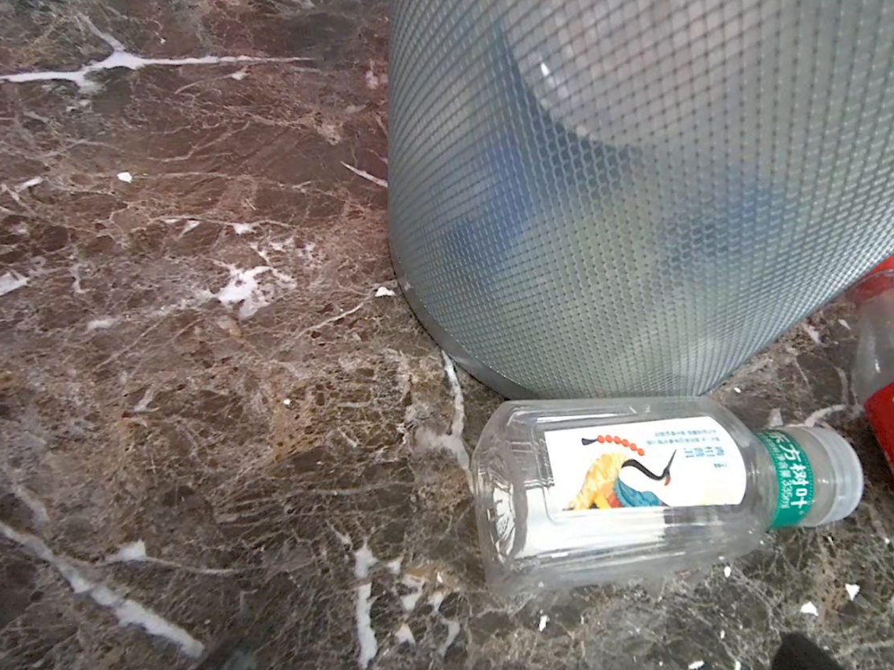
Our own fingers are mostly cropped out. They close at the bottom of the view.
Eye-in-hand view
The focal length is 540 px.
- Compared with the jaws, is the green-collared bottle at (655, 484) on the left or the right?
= right
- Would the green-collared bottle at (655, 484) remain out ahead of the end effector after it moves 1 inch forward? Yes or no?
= Yes.
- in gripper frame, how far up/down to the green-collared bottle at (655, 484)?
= 32 mm down.
